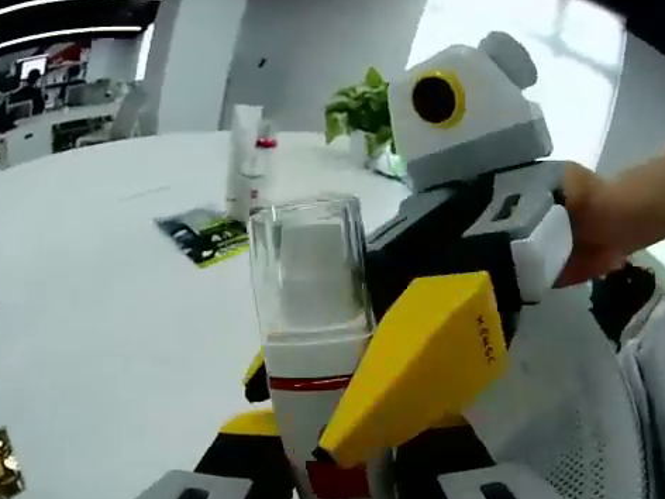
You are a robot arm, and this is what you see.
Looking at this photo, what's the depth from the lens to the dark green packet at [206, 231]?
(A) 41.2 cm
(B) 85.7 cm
(A)
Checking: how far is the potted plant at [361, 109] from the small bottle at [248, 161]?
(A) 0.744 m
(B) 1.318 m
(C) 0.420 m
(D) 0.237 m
(A)
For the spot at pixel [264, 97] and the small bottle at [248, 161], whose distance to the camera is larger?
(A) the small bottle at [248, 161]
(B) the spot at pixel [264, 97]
(B)
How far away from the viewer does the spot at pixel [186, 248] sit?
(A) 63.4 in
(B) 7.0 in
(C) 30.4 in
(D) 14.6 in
(D)
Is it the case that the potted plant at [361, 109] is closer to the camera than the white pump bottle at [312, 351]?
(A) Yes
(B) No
(B)
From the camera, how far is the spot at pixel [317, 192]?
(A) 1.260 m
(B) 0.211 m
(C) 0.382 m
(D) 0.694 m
(D)
